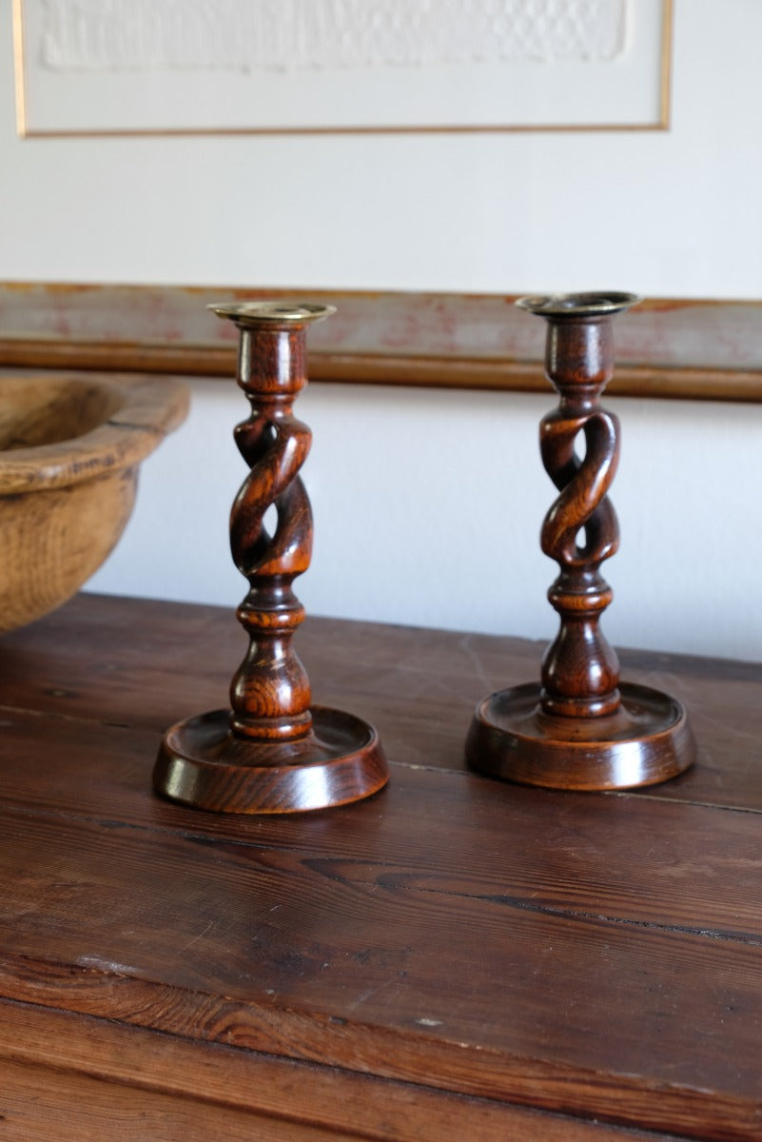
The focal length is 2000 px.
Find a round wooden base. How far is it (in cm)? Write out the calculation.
Pixel: (270, 765)
Opposite edges: (154, 767), (384, 763)
Size in pixels = √((384 - 154)² + (767 - 763)²) = 230 px
Physical size ≈ 11.5 cm
Distance from the camera = focal length · physical size / size in pixels = 2000 · 11.5 / 230 = 100.0 cm
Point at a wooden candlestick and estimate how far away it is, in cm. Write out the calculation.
Pixel: (270, 613)
Opposite edges: (270, 812), (274, 302)
Size in pixels = √((274 - 270)² + (812 - 302)²) = 510 px
Physical size ≈ 25.3 cm
Distance from the camera = focal length · physical size / size in pixels = 2000 · 25.3 / 510 = 99.2 cm
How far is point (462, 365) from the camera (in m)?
1.296
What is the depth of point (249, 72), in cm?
131.4
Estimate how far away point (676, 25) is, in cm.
120.5
